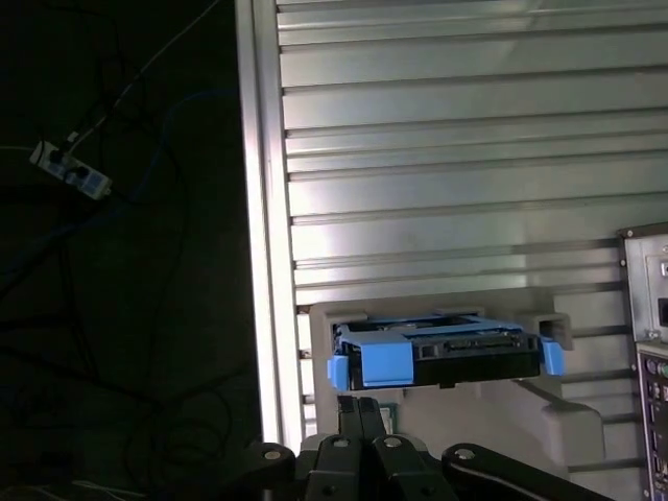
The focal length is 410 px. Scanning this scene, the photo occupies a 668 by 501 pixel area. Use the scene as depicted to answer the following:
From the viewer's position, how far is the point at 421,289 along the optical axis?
37.1cm

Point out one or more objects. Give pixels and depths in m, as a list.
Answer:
- pale grey holder (559, 415): 0.225 m
- ribbed worktop (437, 157): 0.376 m
- disk (459, 354): 0.215 m

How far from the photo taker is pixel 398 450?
10.8cm

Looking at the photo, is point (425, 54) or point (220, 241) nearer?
point (425, 54)

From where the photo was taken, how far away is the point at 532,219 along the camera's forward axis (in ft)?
1.23

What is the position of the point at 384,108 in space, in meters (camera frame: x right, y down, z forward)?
(0.046, -0.136, 0.377)

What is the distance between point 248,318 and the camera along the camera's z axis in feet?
3.92

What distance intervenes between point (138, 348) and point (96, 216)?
1.314ft

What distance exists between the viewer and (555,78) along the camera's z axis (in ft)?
1.25

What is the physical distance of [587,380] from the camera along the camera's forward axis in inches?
14.54

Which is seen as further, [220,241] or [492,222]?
[220,241]

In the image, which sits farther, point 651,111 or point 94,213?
point 94,213

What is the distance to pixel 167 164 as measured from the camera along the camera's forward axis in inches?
47.52

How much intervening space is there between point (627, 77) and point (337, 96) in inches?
10.75

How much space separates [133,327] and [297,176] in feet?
3.33

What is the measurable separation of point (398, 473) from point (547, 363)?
0.483 feet

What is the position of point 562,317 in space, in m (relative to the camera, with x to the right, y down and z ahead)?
(0.182, 0.049, 0.327)

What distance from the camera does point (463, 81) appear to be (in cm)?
38.0
